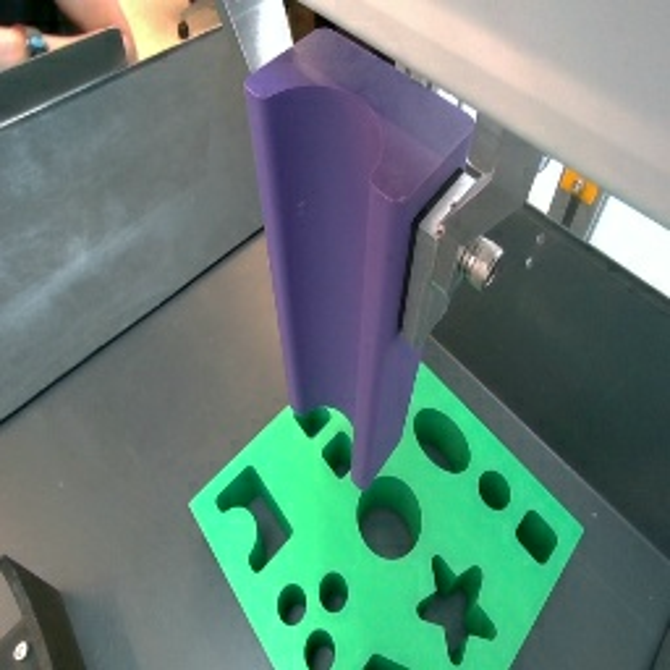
Operator: How far does the camera sit from the surface at (242,208)?
Robot: 56 centimeters from the camera.
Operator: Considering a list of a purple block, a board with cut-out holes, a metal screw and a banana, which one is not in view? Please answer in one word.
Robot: Banana
Operator: Give me the depth of the tall purple column located at (354,249).
Robot: Looks like 15 centimeters.
Operator: Please tell me the depth of the surface at (344,553) as seen from the camera.
Robot: It's roughly 31 centimeters from the lens.
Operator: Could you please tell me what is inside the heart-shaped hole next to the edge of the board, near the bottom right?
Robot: That hole is star-shaped, not heart-shaped.
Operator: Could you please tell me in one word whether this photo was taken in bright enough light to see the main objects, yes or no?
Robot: Yes
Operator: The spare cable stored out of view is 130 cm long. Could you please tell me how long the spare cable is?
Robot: The spare cable is 130 cm long.
